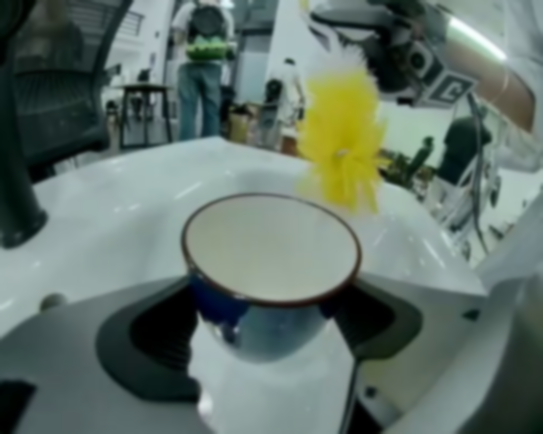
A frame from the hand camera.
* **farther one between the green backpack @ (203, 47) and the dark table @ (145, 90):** The dark table
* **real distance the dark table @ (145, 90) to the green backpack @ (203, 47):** 37.9 inches
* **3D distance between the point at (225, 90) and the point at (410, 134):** 149.8 inches
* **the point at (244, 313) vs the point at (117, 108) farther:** The point at (117, 108)
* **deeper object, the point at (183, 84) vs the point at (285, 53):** The point at (285, 53)
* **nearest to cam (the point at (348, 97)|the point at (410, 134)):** The point at (348, 97)
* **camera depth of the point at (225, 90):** 106.6 inches
